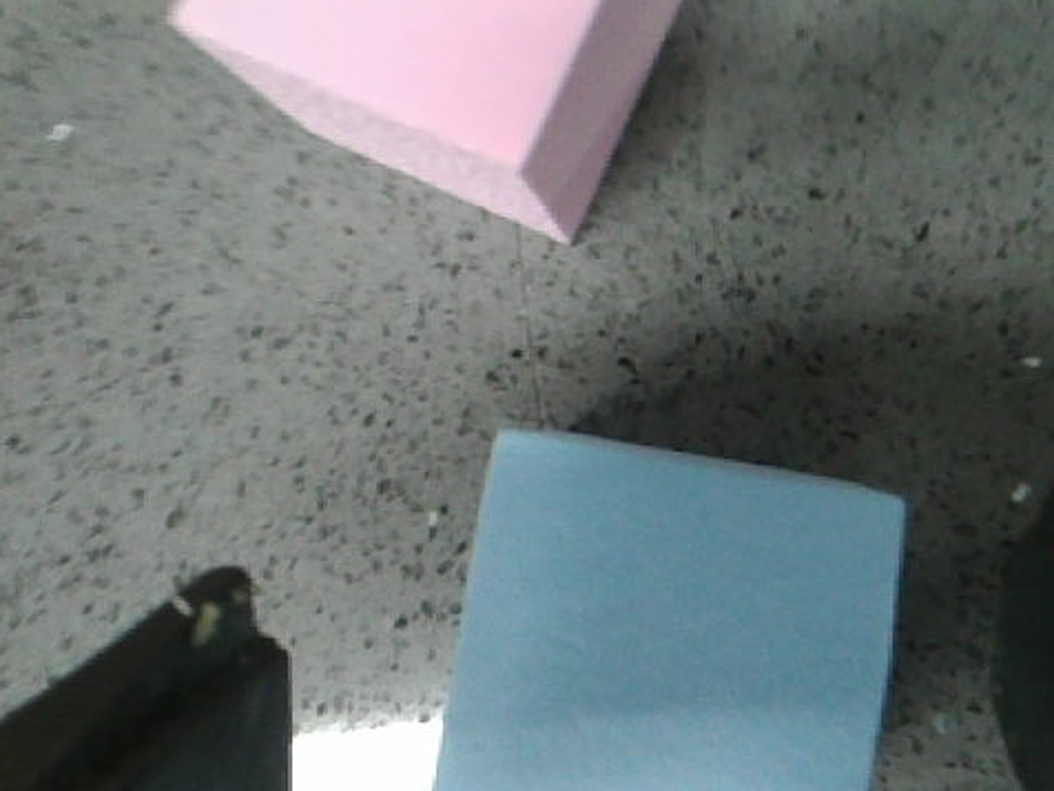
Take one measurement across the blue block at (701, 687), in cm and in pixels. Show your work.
Real size ≈ 5.7 cm
Edge pixels: (460, 645), (881, 719)
Size in the image = √((881 − 460)² + (719 − 645)²) = 427 px
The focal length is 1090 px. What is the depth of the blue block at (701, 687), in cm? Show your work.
Distance from the camera = focal length × real size / size in the image = 1090 × 5.7 / 427 = 14.6 cm
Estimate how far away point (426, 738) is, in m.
0.211
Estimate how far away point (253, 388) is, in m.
0.222
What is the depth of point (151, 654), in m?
0.094
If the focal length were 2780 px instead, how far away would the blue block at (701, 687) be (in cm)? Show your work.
Distance from the camera = focal length × real size / size in the image = 2780 × 5.7 / 427 = 37.1 cm
